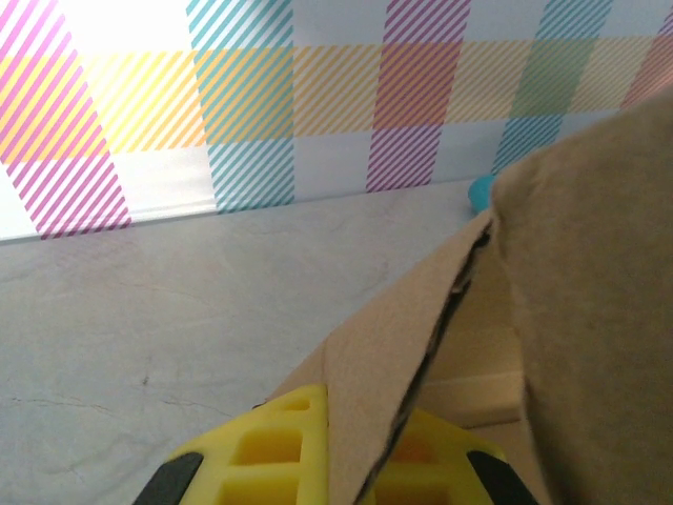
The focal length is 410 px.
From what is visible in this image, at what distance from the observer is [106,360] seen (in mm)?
310

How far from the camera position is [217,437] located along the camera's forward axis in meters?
0.068

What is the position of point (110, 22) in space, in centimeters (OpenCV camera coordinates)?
(-17.1, -18.0, 31.8)

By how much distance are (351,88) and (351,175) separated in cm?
10.0

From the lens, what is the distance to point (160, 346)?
12.64 inches

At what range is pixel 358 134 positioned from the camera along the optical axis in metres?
0.447

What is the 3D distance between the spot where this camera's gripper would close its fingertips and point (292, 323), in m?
0.255

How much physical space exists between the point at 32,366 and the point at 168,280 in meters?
0.119

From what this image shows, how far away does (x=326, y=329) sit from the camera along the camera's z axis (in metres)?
0.342

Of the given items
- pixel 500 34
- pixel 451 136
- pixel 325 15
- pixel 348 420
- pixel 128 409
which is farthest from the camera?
pixel 451 136

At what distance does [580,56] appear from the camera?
467 millimetres

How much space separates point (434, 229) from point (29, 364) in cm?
38.3

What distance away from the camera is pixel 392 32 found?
38.7 cm

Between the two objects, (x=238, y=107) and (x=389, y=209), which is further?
(x=389, y=209)

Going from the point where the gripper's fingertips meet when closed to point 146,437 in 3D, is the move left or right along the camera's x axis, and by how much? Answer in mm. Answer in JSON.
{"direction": "left", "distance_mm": 122}

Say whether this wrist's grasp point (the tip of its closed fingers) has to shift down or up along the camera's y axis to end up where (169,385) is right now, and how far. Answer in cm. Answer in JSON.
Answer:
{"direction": "down", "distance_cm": 6.0}

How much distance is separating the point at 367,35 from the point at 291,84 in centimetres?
8.4

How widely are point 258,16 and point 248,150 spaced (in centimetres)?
12.4

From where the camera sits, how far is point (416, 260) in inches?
16.16

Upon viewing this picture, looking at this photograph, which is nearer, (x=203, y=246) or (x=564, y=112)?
(x=203, y=246)

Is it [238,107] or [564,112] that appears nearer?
[238,107]

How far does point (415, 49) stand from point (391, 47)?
2.6 cm

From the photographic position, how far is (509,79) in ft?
1.504

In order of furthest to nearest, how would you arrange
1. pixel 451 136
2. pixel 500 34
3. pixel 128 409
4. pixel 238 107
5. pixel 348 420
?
pixel 451 136 > pixel 500 34 > pixel 238 107 > pixel 128 409 > pixel 348 420

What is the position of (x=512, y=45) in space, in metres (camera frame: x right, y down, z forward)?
(0.192, -0.220, 0.432)

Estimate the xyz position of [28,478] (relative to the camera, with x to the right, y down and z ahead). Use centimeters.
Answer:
(-18.2, 13.5, 24.7)

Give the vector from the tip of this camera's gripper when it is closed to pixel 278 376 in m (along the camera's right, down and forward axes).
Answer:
(-0.040, 0.056, 0.216)
